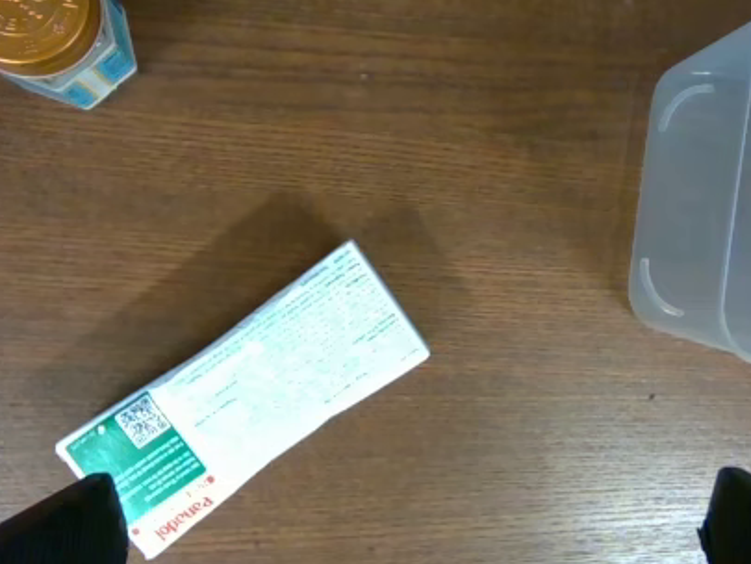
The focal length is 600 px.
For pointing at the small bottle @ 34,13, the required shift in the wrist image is up.
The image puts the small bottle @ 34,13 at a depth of 16.4cm.
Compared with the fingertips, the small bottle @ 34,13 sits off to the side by 10.6cm left.
